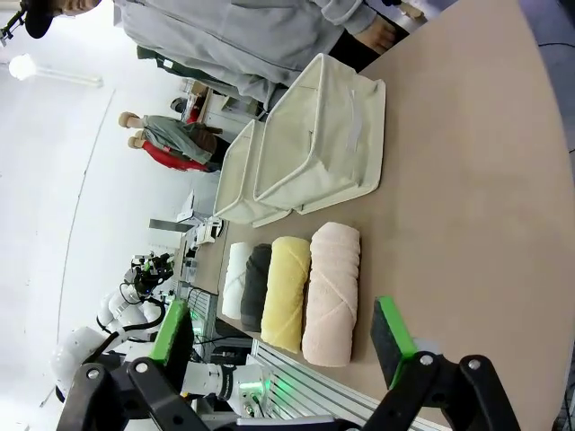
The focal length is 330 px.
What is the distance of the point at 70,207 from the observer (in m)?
4.074

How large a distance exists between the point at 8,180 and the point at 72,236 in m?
1.434

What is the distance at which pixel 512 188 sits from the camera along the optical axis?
0.291 metres

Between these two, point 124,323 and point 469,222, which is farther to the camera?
point 124,323

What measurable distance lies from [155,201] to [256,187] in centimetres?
453.6

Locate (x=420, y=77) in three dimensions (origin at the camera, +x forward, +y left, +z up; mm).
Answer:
(459, -211, 230)

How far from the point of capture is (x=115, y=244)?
4.364 meters

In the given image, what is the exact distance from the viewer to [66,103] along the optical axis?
4.152 m

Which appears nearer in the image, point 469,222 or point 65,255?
point 469,222

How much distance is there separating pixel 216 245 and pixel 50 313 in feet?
11.119

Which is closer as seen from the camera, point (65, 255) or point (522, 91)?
point (522, 91)

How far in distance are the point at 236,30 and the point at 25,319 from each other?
16.211ft

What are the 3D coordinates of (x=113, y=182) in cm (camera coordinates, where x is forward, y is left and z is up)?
(447.3, 266.1, 59.3)

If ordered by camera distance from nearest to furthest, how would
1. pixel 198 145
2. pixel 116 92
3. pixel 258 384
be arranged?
1. pixel 258 384
2. pixel 198 145
3. pixel 116 92

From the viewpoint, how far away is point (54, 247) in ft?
12.701

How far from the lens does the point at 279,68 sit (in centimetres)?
82.3

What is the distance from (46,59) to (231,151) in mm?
4925

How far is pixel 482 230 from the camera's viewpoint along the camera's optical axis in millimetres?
319

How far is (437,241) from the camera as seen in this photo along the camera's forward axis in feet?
1.236

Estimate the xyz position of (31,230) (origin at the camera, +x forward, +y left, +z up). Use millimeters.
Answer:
(3720, 3737, -127)

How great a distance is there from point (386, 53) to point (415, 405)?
62.8 cm

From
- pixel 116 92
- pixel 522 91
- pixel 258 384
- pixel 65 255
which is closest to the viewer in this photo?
pixel 522 91

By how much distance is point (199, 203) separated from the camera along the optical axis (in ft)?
15.633
